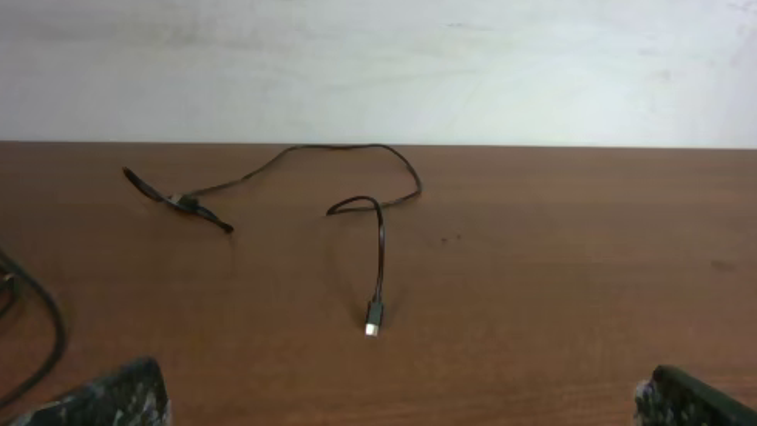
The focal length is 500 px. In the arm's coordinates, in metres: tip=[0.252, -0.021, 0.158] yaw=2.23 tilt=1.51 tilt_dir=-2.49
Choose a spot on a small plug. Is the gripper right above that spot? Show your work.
Small plug: pixel (374, 312)
Spot straight below the gripper: below the picture
Offset right in the picture ≈ -0.021 m
Offset up in the picture ≈ 0.208 m
Picture right, in the arm's axes = (cos(yaw), sin(yaw)) = (cos(2.23), sin(2.23)) = (-0.612, 0.790)
Picture up, in the arm's axes = (-sin(yaw), cos(yaw)) = (-0.790, -0.612)
Move = offset right × picture right + offset up × picture up = -0.021 × (-0.612, 0.790) + 0.208 × (-0.790, -0.612) = (-0.151, -0.144) m
New position = tip + move = (0.252, -0.021) + (-0.151, -0.144) = (0.101, -0.165) m
Distance to move = √((-0.151)² + (-0.144)²) = 0.209 m
Lined up (within 0.02 m)? 0.209 ≥ 0.02, so no
